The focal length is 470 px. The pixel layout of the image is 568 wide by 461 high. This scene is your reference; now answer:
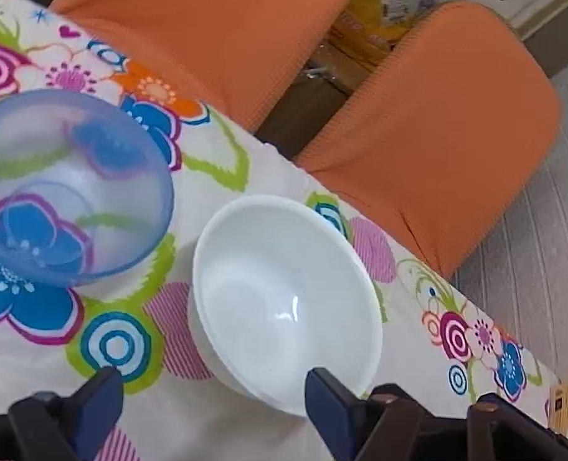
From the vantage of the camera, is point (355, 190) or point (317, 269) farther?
point (355, 190)

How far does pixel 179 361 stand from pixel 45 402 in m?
0.134

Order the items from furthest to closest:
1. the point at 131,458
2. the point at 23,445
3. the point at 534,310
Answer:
the point at 534,310, the point at 131,458, the point at 23,445

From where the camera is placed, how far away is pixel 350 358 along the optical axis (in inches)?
9.71

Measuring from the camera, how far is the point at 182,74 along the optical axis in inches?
27.80

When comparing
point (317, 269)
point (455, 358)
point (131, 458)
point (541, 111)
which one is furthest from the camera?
point (541, 111)

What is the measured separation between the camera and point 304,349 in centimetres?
27.2

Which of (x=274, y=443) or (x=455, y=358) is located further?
(x=455, y=358)

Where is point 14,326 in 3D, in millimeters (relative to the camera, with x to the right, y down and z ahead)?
(-121, 42, 181)

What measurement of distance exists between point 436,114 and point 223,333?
2.082 ft

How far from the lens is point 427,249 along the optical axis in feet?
2.919

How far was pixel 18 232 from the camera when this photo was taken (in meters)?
0.203

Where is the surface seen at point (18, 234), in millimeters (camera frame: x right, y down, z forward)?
(-130, 0, 203)

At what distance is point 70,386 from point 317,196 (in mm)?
230

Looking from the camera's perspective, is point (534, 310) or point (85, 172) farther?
point (534, 310)

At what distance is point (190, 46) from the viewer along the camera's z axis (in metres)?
0.691

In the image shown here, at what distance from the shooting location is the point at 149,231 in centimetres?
20.6

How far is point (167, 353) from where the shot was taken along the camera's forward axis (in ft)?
0.732

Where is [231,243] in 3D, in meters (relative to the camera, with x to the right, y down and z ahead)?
(-0.028, 0.007, 0.248)

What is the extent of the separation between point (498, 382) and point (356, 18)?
84.6 cm

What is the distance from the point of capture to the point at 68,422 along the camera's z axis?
0.095m

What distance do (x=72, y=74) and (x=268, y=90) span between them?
445 mm

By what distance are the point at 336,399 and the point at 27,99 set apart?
188 mm
